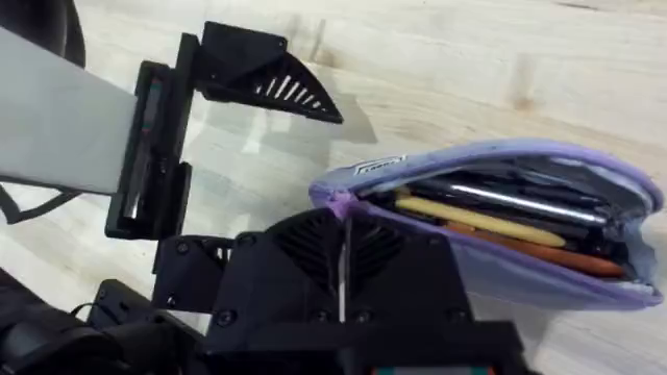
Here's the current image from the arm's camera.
Between the spot at pixel [464, 68] and the spot at pixel [527, 333], the greater distance from the camera belongs to the spot at pixel [464, 68].
The estimated depth of the spot at pixel [298, 16] from the camera is 15.4 inches.
Measured in 3D, the distance from the spot at pixel [458, 48] to the spot at pixel [527, 333] is 9.2 inches.
The distance between the lens and the spot at pixel [458, 48] is 12.8 inches.
In this image, the depth of the spot at pixel [372, 143] is roughly 13.4 inches.
